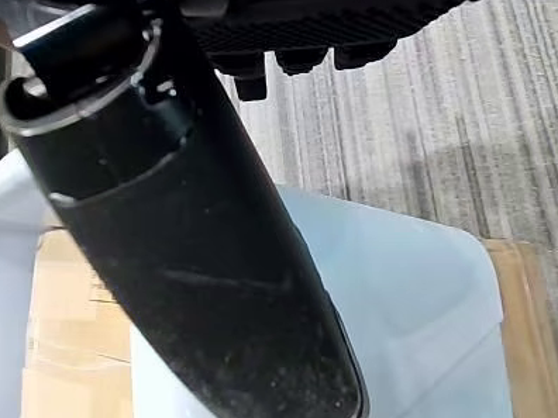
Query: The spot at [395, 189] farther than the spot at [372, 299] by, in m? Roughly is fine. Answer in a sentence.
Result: The distance from the camera to the spot at [395, 189] exceeds that to the spot at [372, 299] by 0.43 m.
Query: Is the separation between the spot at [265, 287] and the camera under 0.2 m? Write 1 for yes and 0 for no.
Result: 1
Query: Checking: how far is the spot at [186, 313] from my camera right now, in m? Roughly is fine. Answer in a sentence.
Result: The spot at [186, 313] sits 0.07 m from the camera.
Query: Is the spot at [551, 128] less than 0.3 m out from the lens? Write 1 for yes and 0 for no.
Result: 0
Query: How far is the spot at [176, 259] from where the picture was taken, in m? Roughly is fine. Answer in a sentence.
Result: Seen from the camera, the spot at [176, 259] lies at a depth of 0.06 m.
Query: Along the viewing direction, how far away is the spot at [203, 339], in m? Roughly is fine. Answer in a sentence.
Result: By my estimate, the spot at [203, 339] is 0.07 m from the camera.
